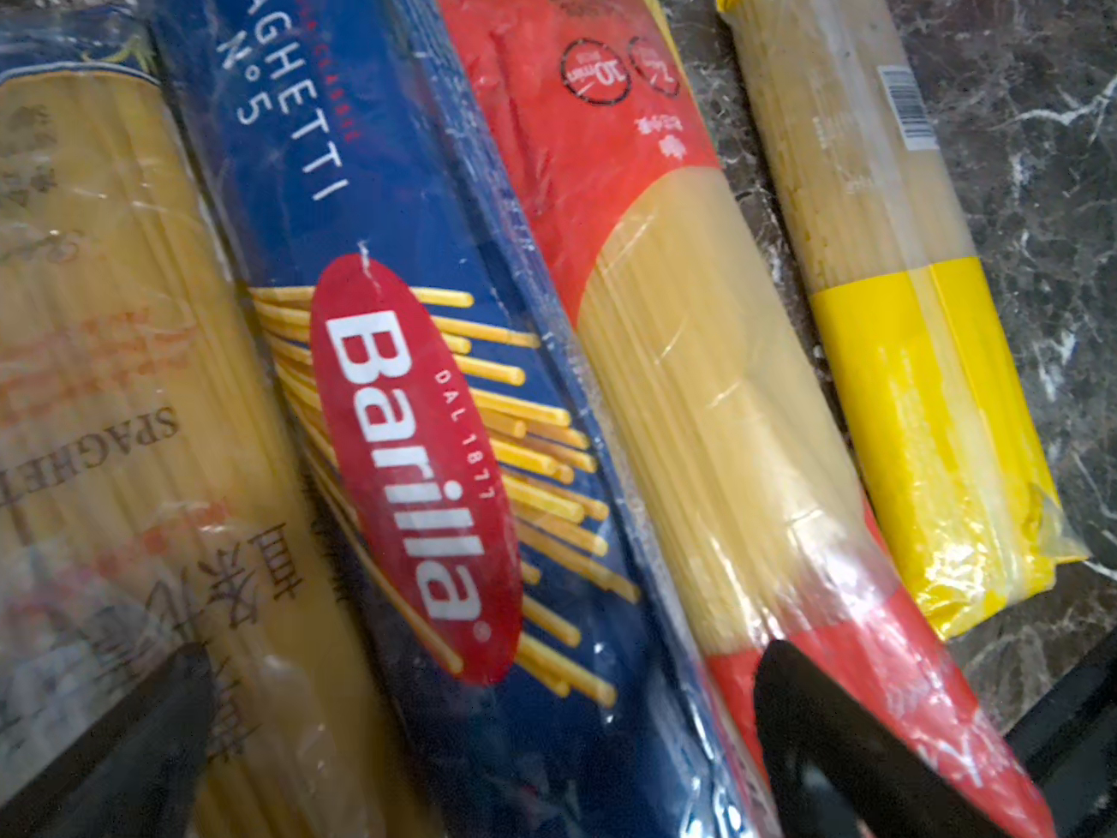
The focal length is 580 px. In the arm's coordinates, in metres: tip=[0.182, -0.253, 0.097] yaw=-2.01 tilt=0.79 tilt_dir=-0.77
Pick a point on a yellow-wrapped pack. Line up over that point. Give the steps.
Yellow-wrapped pack: pixel (944, 436)
Where the gripper would land: (446, 652)
Error right in the image ≈ 0.206 m
Error up in the image ≈ 0.047 m
Image right, in the arm's axes = (cos(yaw), sin(yaw)) = (cos(-2.01), sin(-2.01)) = (-0.425, -0.905)
Image up, in the arm's axes = (-sin(yaw), cos(yaw)) = (0.905, -0.425)
Move = error right × image right + error up × image up = 0.206 × (-0.425, -0.905) + 0.047 × (0.905, -0.425) = (-0.045, -0.206) m
Target = tip + move = (0.182, -0.253) + (-0.045, -0.206) = (0.137, -0.459) m
Distance to move = √((-0.045)² + (-0.206)²) = 0.211 m
Lined up before moving (within 0.02 m)? 0.211 ≥ 0.02, so no
